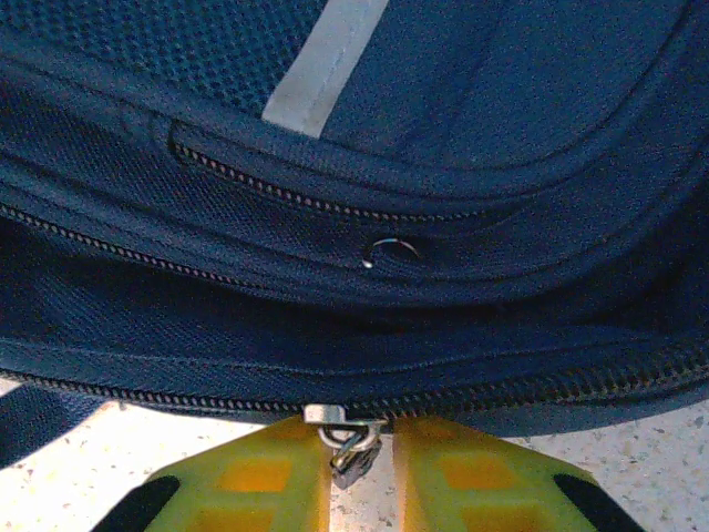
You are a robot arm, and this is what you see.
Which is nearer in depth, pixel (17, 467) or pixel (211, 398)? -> Pixel (211, 398), it seems.
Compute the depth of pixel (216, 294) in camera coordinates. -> Looks like 9.5 centimeters.
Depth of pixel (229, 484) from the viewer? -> Estimated at 6.8 centimeters.
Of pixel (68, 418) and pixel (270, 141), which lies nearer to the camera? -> That would be pixel (270, 141).
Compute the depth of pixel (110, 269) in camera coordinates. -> Somewhere near 9.0 centimeters.
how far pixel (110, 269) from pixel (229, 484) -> Roughly 5.1 centimeters in a straight line.
